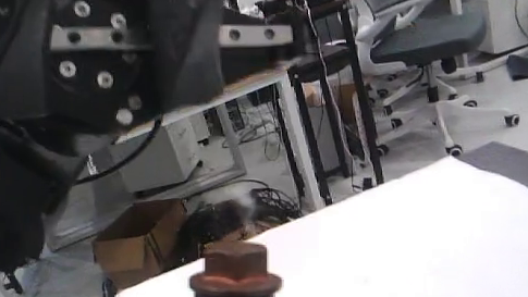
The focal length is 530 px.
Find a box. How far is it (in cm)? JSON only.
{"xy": [134, 248], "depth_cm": 196.1}
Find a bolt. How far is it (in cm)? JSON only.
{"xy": [83, 9], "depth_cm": 18.1}
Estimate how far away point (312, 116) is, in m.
2.322
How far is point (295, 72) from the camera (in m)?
1.914
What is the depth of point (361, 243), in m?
0.627
